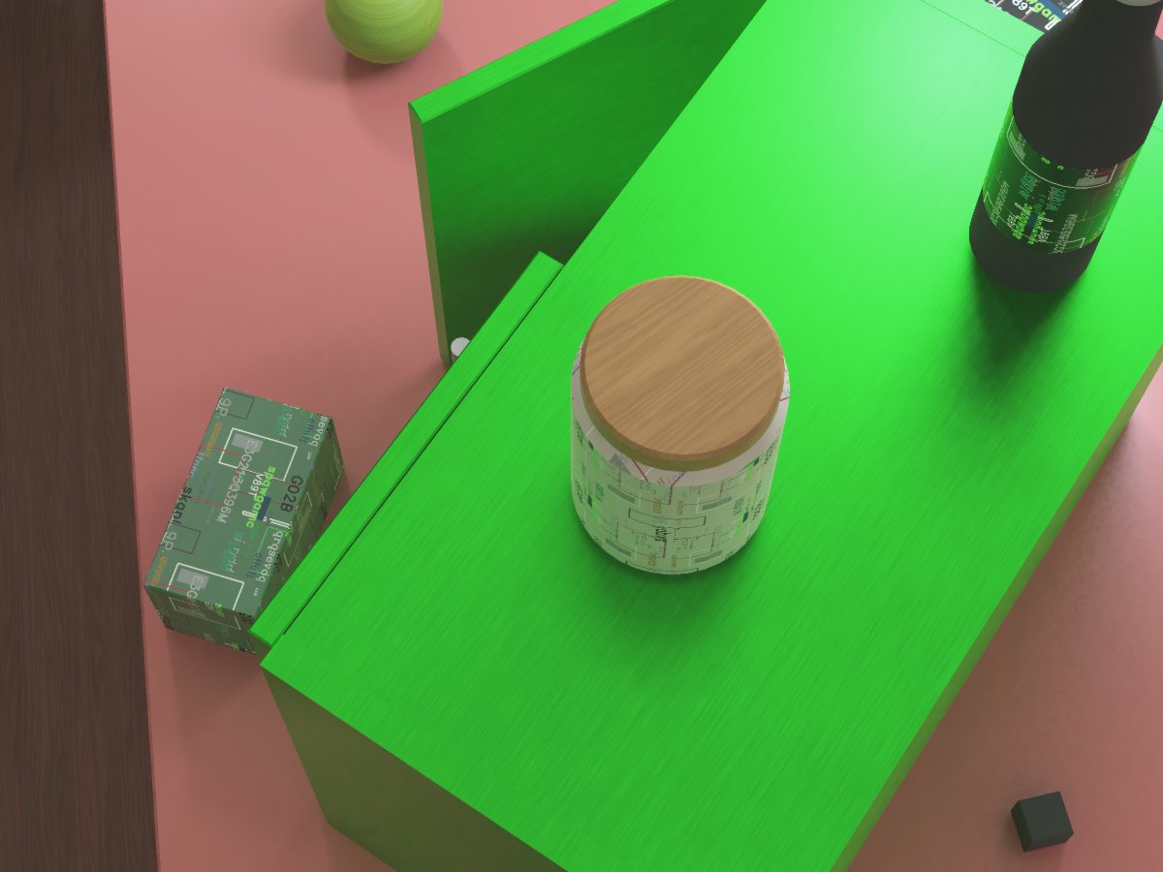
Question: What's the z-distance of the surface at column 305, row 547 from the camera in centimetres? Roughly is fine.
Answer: 129

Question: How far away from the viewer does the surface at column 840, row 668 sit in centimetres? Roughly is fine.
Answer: 98

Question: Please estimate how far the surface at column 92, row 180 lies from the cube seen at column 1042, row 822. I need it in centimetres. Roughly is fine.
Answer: 152

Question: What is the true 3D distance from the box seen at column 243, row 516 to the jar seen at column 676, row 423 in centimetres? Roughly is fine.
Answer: 42

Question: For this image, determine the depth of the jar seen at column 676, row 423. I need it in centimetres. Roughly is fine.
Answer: 88

